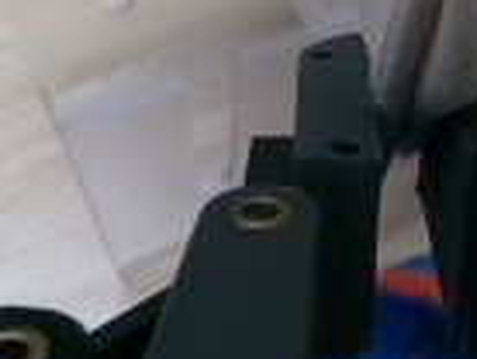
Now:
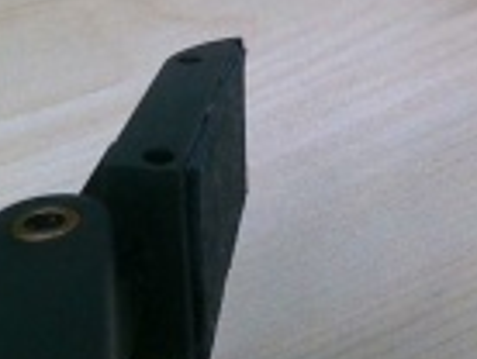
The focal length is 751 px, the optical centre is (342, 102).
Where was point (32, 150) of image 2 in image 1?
out of view
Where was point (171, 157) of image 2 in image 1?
on the gripper
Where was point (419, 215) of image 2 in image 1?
out of view
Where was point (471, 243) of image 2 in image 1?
out of view
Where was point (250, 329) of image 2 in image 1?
out of view
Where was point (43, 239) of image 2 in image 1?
on the gripper
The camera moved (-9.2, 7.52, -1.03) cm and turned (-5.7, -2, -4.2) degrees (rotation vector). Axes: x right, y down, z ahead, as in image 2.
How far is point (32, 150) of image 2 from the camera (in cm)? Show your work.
Same point in image 1: out of view, so can't triangulate
Depth ~ 15.8 cm
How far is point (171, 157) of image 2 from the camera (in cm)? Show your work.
Same point in image 1: it moves with the camera, so can't triangulate
Depth ~ 8.0 cm
